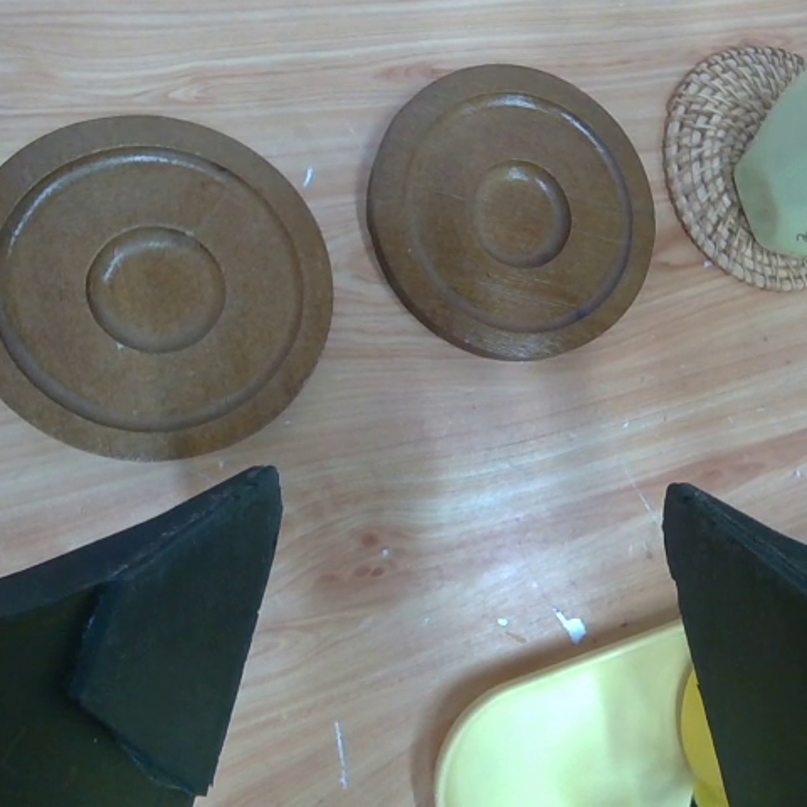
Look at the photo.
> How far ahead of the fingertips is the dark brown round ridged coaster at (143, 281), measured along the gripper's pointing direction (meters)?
Approx. 0.081 meters
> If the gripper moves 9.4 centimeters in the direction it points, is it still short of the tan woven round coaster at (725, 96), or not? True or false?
True
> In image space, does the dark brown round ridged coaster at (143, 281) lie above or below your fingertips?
Above
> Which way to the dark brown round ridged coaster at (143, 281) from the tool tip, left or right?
Left
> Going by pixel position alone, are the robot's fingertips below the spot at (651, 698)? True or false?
False
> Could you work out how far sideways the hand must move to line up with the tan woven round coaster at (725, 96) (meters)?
0.103 meters to the right
